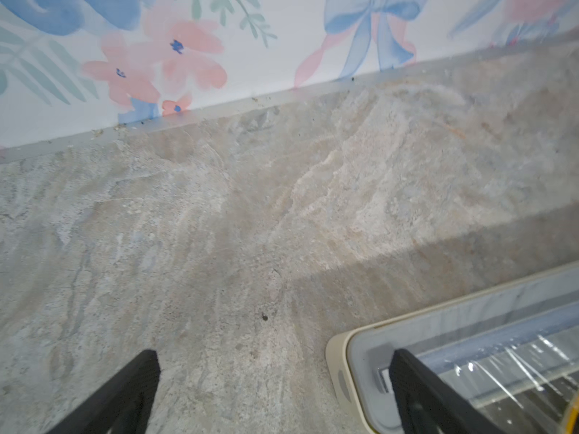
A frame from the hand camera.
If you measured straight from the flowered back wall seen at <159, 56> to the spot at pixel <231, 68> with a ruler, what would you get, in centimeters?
The real-world distance between the flowered back wall seen at <159, 56> and the spot at pixel <231, 68> is approximately 7.9 centimetres.
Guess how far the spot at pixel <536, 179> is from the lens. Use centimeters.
The spot at pixel <536, 179> appears at a camera distance of 28.9 centimetres.
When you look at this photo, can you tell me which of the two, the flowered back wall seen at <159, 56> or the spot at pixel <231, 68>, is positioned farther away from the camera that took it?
Checking the flowered back wall seen at <159, 56> against the spot at pixel <231, 68>, the farther from the camera turns out to be the spot at pixel <231, 68>.
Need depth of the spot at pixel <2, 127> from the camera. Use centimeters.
The distance between the lens and the spot at pixel <2, 127> is 24.8 centimetres.
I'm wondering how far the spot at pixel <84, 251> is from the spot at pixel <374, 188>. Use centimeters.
distance from the spot at pixel <374, 188> to the spot at pixel <84, 251> is roughly 28.9 centimetres
